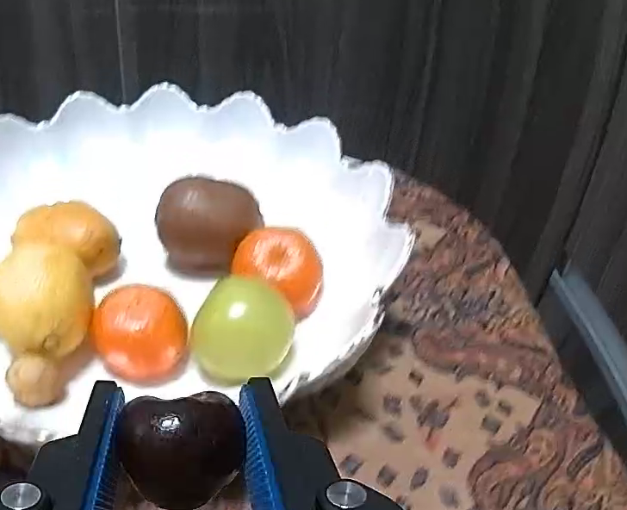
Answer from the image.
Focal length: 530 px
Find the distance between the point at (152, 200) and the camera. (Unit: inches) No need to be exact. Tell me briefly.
From the lens, the point at (152, 200) is about 14 in away.

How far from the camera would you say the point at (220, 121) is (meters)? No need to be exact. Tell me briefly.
Looking through the camera, the point at (220, 121) is about 0.36 m away.

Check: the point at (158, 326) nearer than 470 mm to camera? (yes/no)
yes

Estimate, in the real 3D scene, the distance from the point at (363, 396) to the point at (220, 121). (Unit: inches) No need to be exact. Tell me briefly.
Between the point at (363, 396) and the point at (220, 121), the distance is 8 in.

